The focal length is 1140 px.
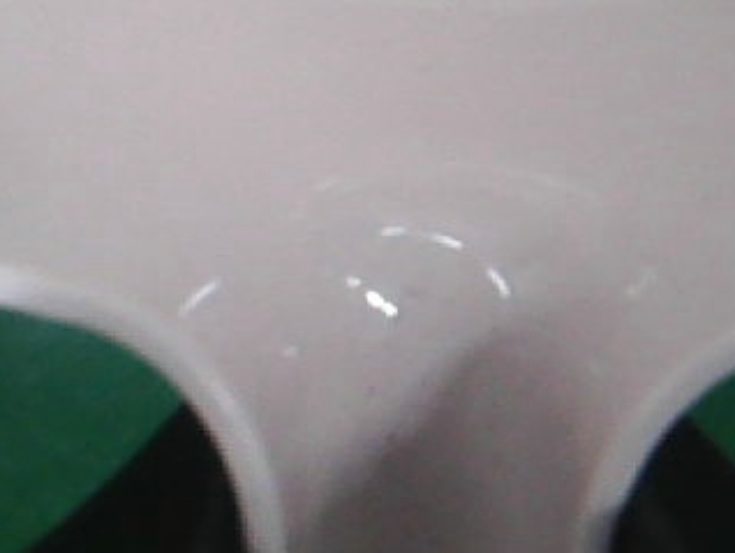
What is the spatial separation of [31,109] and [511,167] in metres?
0.05

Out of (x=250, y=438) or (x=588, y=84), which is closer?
(x=250, y=438)

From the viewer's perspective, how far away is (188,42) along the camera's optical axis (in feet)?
0.40

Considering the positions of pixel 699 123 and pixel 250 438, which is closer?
pixel 250 438

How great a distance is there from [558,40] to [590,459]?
0.157 feet

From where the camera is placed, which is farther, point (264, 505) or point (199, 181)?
point (199, 181)

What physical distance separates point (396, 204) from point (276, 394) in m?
0.03

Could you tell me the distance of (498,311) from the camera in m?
0.11

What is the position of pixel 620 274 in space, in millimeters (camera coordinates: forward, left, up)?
(111, -24, 0)

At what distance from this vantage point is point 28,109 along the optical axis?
113 millimetres

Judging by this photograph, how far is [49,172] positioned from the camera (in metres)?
0.11

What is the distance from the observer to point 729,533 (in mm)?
80

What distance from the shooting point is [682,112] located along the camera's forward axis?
119 mm

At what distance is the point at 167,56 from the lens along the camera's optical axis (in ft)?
0.40

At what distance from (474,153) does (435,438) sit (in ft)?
0.10

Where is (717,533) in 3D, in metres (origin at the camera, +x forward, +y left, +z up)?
(0.080, -0.024, -0.017)

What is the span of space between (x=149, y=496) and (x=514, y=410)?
0.03 metres

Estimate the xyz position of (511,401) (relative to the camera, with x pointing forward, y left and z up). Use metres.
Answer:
(0.100, -0.012, -0.011)

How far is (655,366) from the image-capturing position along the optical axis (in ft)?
0.34

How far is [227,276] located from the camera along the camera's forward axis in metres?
0.11
